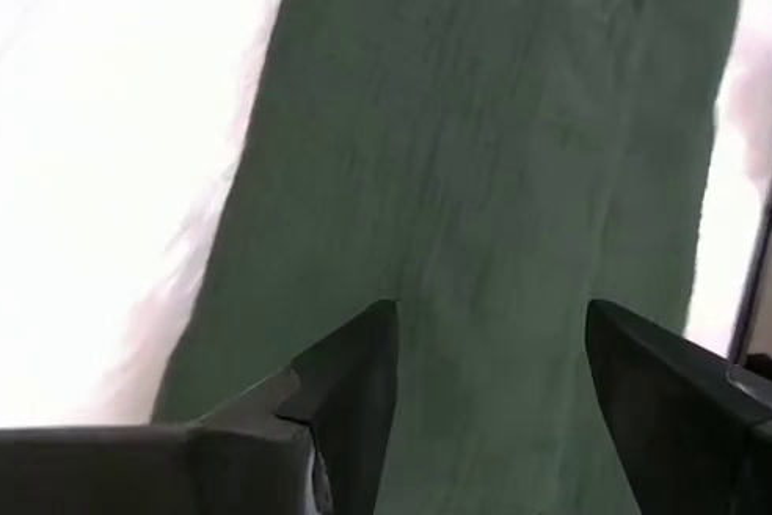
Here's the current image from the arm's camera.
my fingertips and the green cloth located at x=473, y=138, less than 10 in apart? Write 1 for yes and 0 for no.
1
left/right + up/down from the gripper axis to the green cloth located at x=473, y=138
0.1 in to the right, then 0.8 in up
